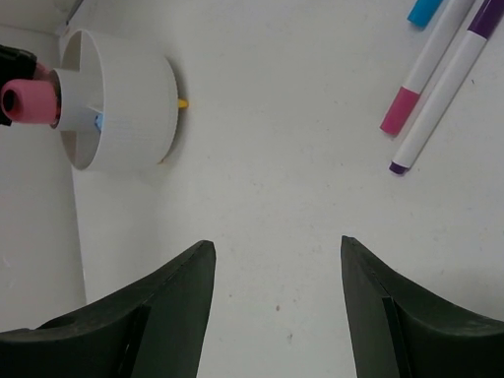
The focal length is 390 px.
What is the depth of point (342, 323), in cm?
30.2
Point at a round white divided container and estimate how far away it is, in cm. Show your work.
Position in the image: (110, 76)
Opposite edges: (115, 170), (118, 38)
Size in the image = sqrt((118 - 115)^2 + (170 - 38)^2) = 132 px
Real size: about 14.1 cm
Distance from the camera = focal length * real size / size in the image = 390 * 14.1 / 132 = 41.7 cm
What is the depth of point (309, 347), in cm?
32.8
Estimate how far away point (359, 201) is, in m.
0.284
